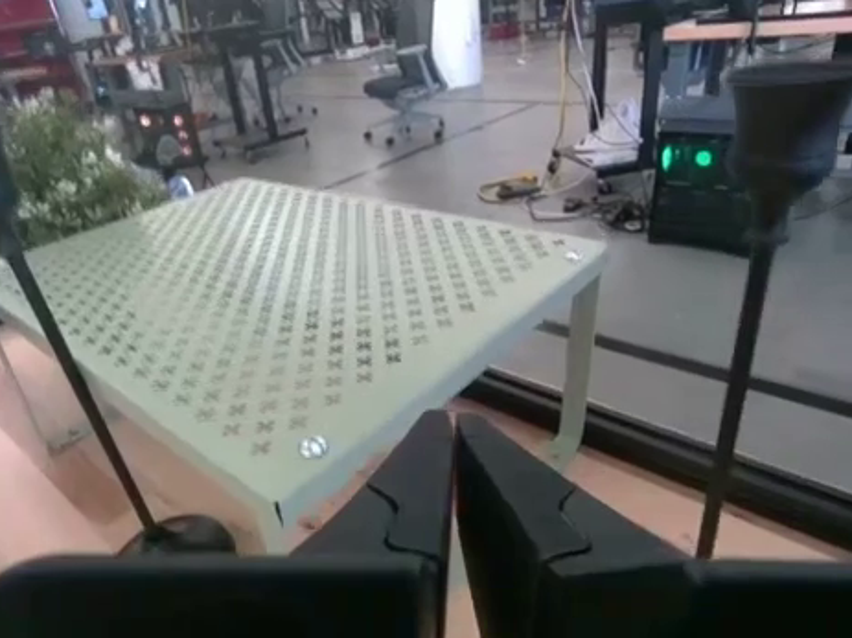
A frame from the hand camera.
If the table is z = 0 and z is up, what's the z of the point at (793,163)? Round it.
about 8 centimeters
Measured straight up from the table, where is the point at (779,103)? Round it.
about 9 centimeters
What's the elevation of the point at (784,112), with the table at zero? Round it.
about 9 centimeters
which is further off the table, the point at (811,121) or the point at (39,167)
the point at (811,121)
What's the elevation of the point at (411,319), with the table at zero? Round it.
about 0 centimeters
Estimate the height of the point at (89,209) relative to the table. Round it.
about 0 centimeters
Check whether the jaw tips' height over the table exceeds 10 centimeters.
no
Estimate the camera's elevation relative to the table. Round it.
about 12 centimeters
